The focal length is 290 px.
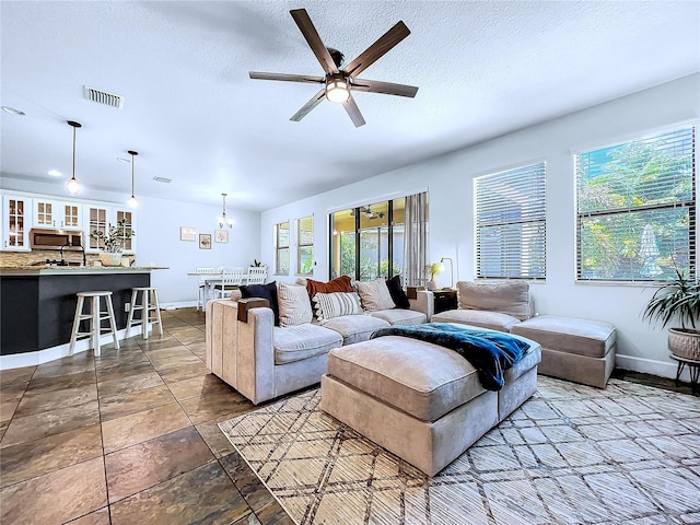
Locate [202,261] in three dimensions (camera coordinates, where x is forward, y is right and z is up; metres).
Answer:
(7.84, -3.93, 0.01)

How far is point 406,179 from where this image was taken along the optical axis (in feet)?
16.8

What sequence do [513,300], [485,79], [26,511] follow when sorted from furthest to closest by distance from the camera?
[513,300] > [485,79] > [26,511]

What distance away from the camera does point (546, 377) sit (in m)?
2.78

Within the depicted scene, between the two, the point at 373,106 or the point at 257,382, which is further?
the point at 373,106

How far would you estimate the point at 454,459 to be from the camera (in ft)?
5.16

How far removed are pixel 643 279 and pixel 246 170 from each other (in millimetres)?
5556

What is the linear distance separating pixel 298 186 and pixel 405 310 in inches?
147

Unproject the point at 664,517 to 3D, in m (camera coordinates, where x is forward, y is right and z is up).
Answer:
(1.23, 1.32, -1.08)

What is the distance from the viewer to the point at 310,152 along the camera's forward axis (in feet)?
14.4

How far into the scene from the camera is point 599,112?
3133mm

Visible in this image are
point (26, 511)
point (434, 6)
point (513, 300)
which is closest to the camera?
point (26, 511)

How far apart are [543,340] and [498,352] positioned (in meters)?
1.38

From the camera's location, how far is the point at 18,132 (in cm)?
366

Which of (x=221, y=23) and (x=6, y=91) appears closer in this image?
(x=221, y=23)

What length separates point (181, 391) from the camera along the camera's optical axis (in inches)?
98.6

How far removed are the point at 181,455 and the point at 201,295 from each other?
5.86 metres

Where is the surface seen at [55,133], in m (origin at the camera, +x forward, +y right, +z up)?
(3.68, -3.71, 1.62)

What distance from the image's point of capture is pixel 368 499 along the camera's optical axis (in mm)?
1327

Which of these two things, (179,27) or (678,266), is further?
(678,266)

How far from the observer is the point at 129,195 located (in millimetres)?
6863

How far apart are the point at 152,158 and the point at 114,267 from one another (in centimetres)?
178

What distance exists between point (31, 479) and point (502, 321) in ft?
11.9
